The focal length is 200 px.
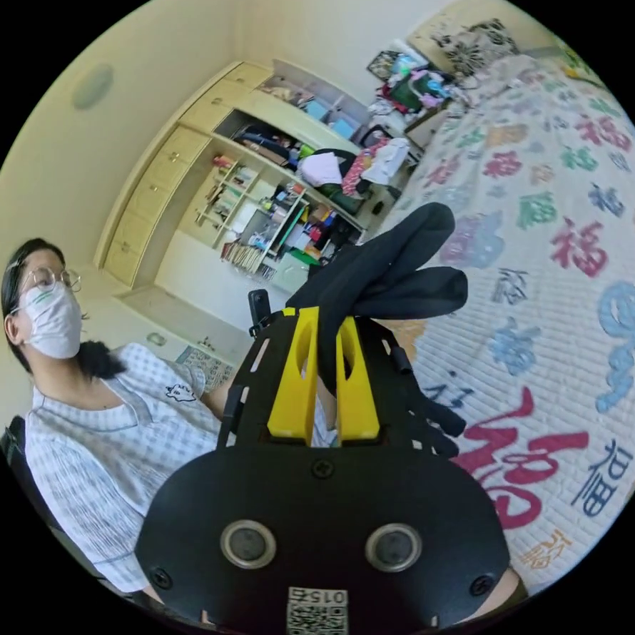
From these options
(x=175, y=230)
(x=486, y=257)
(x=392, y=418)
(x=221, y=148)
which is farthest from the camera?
(x=175, y=230)

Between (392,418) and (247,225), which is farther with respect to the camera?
(247,225)

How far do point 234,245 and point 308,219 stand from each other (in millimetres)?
1078

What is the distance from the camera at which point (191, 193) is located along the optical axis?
2.283m

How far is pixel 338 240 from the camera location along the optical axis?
8.849 feet

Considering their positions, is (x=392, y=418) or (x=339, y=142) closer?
(x=392, y=418)

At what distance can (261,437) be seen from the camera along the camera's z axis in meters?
0.058

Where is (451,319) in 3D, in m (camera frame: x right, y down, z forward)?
(0.288, 0.005, 0.374)

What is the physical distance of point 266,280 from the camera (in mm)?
2714

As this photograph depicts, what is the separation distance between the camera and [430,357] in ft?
1.258

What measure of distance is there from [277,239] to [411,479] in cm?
271.7

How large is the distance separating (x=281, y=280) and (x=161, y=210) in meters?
1.902

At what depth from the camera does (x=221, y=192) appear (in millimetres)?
2400

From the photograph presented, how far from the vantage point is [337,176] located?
5.195 feet

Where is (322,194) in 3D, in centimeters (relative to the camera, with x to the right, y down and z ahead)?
(5.4, -161.3, 233.8)

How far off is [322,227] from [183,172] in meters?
2.052

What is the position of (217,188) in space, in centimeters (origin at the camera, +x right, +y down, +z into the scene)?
(-148.0, -186.2, 235.3)

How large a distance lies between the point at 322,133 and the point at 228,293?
2701 mm

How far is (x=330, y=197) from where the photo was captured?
240.2 centimetres

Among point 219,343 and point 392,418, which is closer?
point 392,418

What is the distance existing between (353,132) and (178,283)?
11.489 feet

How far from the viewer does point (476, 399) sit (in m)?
0.252

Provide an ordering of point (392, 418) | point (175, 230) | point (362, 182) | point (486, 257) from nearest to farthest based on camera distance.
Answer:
point (392, 418), point (486, 257), point (362, 182), point (175, 230)
